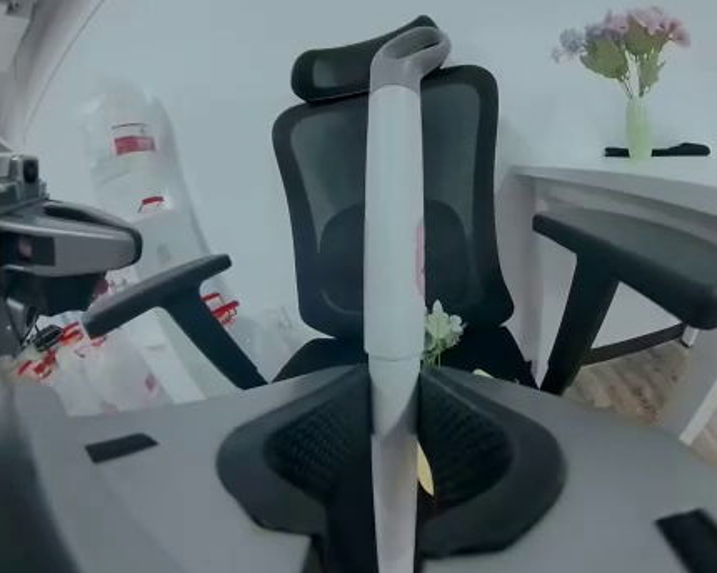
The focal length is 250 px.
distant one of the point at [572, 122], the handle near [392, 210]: The point at [572, 122].
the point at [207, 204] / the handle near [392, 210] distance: 94.5 centimetres.
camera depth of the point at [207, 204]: 81.8 centimetres.
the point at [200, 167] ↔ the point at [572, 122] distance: 115.1 centimetres.
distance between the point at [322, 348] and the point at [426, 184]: 42.9 centimetres.
